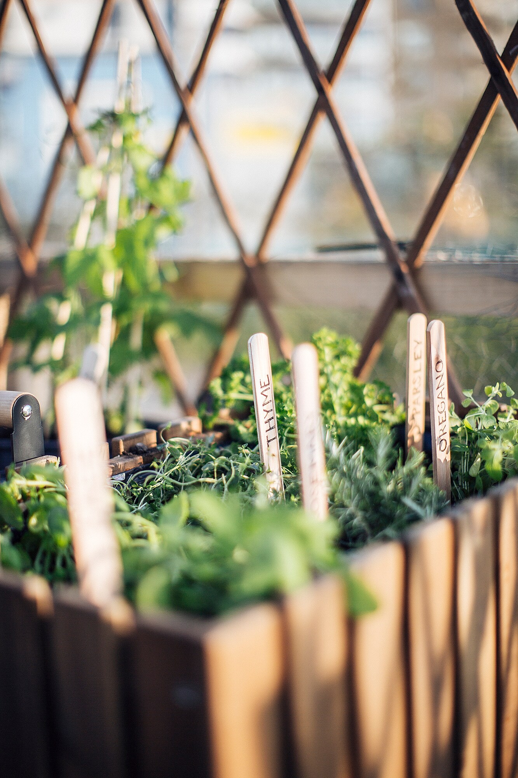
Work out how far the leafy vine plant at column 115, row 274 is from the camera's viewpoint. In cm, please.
109

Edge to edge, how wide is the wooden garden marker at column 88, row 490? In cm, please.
2

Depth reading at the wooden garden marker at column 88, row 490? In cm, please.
48

